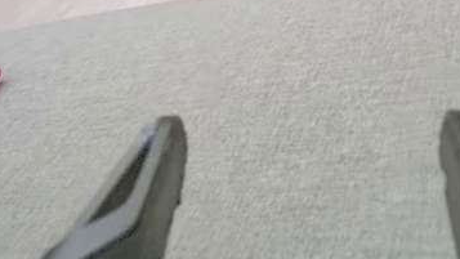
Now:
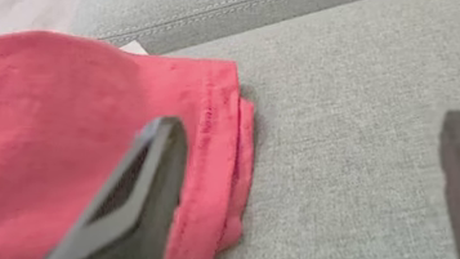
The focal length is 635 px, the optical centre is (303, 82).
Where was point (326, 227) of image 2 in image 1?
out of view
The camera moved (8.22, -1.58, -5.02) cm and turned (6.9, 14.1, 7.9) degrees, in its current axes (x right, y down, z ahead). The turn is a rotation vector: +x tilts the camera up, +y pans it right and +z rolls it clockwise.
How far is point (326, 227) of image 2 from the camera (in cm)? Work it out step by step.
Same point in image 1: out of view, so can't triangulate
Depth by eye ≈ 21.2 cm
